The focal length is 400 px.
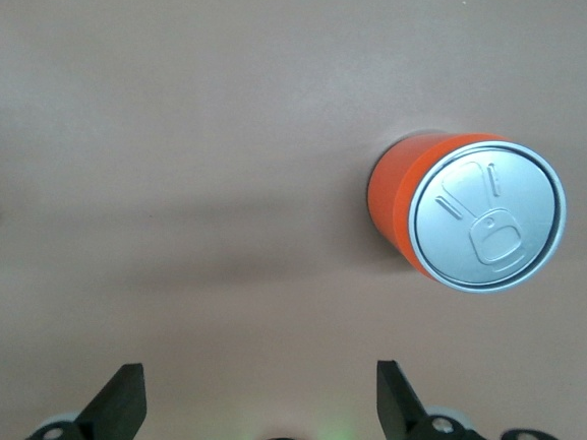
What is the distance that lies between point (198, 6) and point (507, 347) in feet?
2.415

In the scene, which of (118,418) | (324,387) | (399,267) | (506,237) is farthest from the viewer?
(324,387)

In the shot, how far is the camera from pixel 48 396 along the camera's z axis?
0.706 metres

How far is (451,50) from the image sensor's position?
57.7cm

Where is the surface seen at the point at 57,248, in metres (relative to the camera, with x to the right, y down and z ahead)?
(-0.394, 0.048, 0.646)

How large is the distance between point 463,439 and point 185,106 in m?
0.586

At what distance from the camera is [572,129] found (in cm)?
59.6

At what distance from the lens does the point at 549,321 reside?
66.0cm

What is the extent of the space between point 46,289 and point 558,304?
0.864 m

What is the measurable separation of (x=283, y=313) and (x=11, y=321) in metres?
0.478

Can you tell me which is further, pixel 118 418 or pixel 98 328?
pixel 98 328

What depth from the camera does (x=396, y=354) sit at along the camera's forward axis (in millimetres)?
678

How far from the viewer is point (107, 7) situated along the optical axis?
1.872 feet

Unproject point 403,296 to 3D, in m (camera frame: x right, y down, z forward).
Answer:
(0.183, 0.127, 0.656)

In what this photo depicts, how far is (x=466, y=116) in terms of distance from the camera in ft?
1.955

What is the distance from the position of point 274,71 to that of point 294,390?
538 millimetres

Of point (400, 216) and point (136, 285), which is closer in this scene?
point (400, 216)

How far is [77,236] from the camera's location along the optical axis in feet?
2.106

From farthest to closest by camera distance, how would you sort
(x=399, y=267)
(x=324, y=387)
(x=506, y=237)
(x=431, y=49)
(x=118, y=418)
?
(x=324, y=387) → (x=399, y=267) → (x=431, y=49) → (x=506, y=237) → (x=118, y=418)

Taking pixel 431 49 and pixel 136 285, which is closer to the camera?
pixel 431 49

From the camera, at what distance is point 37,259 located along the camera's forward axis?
65.1 centimetres

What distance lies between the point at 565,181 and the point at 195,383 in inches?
27.48

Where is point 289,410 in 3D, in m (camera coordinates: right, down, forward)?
(-0.007, 0.344, 0.704)
